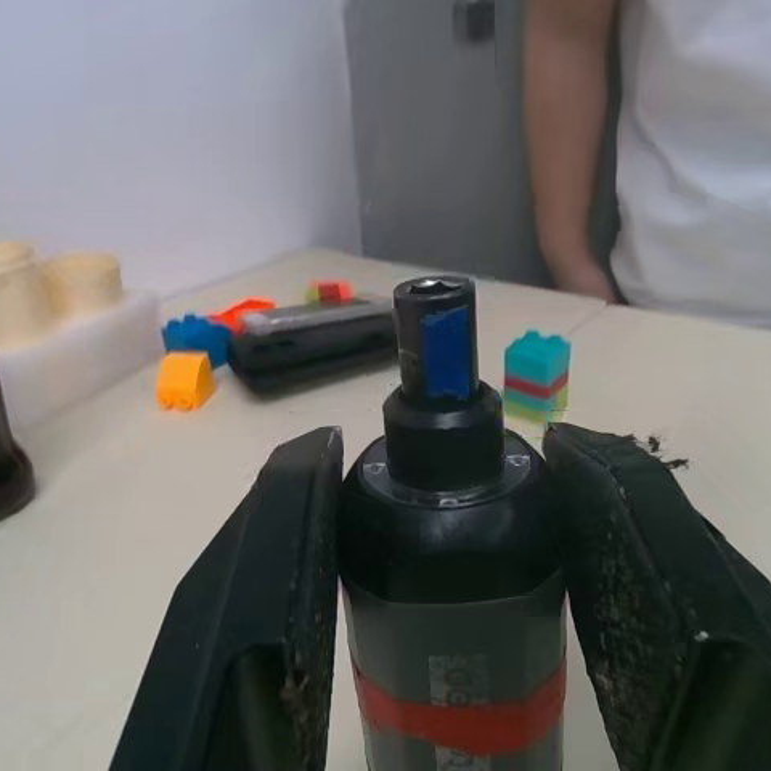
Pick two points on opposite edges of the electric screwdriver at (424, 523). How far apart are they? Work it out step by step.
Physical span ≈ 2.9 cm
Edge pixels: (341, 523), (553, 523)
Span in the image = 553 − 341 = 212 px
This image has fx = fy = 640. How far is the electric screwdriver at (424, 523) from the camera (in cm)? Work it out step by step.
Distance from the camera = focal length × physical span ÷ span in the image = 640 × 2.9 ÷ 212 = 8.8 cm
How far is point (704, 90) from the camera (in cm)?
53.4
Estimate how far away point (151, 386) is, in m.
0.503
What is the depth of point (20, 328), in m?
0.445
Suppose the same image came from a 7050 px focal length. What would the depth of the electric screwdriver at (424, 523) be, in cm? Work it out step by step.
Distance from the camera = focal length × physical span ÷ span in the image = 7050 × 2.9 ÷ 212 = 96.4 cm
